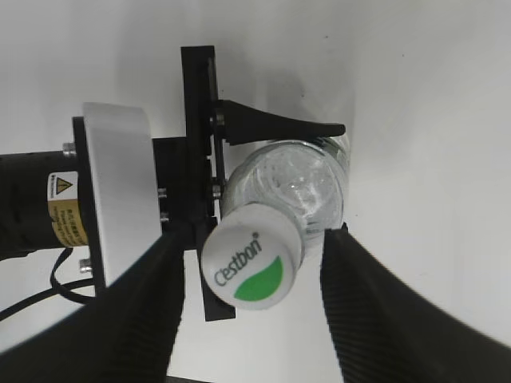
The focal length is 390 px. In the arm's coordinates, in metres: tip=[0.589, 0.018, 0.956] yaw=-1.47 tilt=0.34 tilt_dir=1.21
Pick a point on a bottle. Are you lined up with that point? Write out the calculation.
Bottle: pixel (284, 195)
Spot straight below the gripper: (254, 259)
Error right in the picture ≈ -0.002 m
Error up in the picture ≈ 0.003 m
Picture right, in the arm's axes = (cos(yaw), sin(yaw)) = (cos(-1.47), sin(-1.47)) = (0.101, -0.995)
Picture up, in the arm's axes = (-sin(yaw), cos(yaw)) = (0.995, 0.101)
Move = error right × picture right + error up × picture up = -0.002 × (0.101, -0.995) + 0.003 × (0.995, 0.101) = (0.003, 0.002) m
Target = tip + move = (0.589, 0.018) + (0.003, 0.002) = (0.592, 0.020) m
Length of the move = √(0.003² + 0.002²) = 0.004 m
Lined up (within 0.02 m)? 0.004 < 0.02, so yes
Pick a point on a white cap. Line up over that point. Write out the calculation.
White cap: pixel (252, 251)
Spot straight below the gripper: (254, 259)
Error right in the picture ≈ 0.002 m
Error up in the picture ≈ 0.006 m
Picture right, in the arm's axes = (cos(yaw), sin(yaw)) = (cos(-1.47), sin(-1.47)) = (0.101, -0.995)
Picture up, in the arm's axes = (-sin(yaw), cos(yaw)) = (0.995, 0.101)
Move = error right × picture right + error up × picture up = 0.002 × (0.101, -0.995) + 0.006 × (0.995, 0.101) = (0.006, -0.001) m
Target = tip + move = (0.589, 0.018) + (0.006, -0.001) = (0.595, 0.017) m
Length of the move = √(0.006² + (-0.001)²) = 0.006 m
Already lined up (within 0.02 m)? 0.006 < 0.02, so yes
